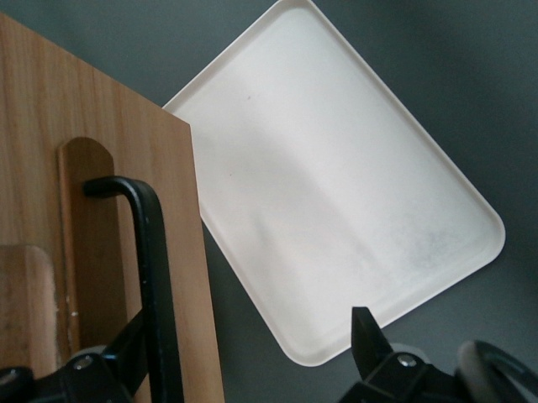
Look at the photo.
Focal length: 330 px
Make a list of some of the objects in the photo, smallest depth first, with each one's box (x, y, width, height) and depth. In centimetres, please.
- wooden box with handle: [0, 15, 224, 388], 14.7 cm
- white plastic tray: [165, 0, 339, 366], 38.2 cm

